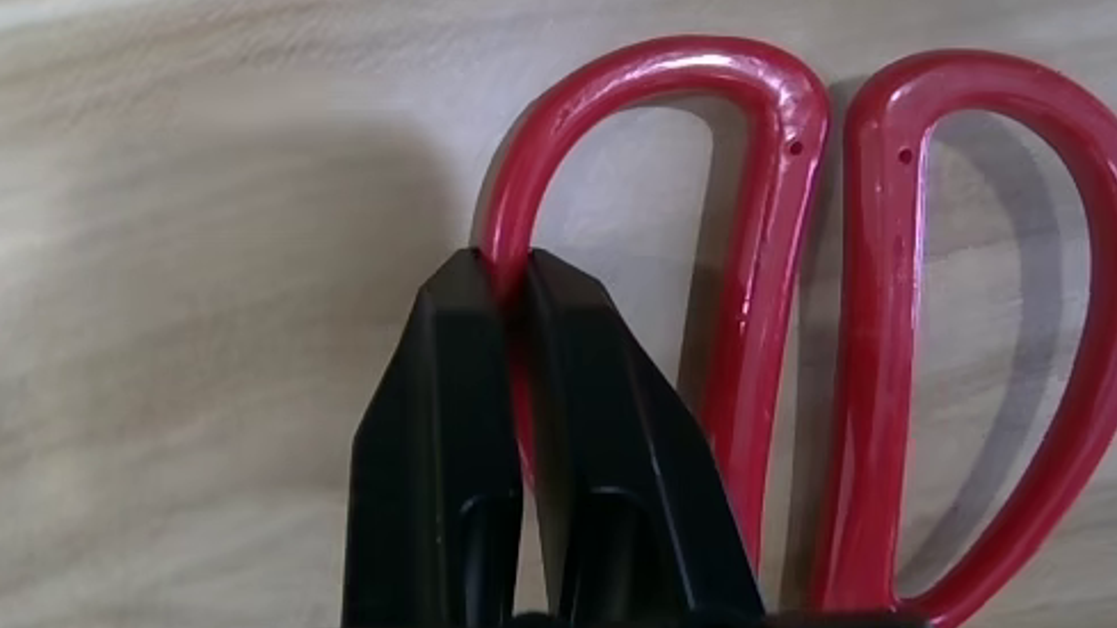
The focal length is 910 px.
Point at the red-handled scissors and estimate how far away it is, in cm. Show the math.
Position in the image: (907, 97)
Endpoints: (974, 610), (1014, 57)
Apparent size = sqrt((1014 - 974)^2 + (610 - 57)^2) = 554 px
Real size ≈ 9.1 cm
Distance = focal length * real size / apparent size = 910 * 9.1 / 554 = 14.9 cm
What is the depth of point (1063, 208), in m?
0.155
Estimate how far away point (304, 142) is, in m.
0.147
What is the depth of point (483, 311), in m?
0.114
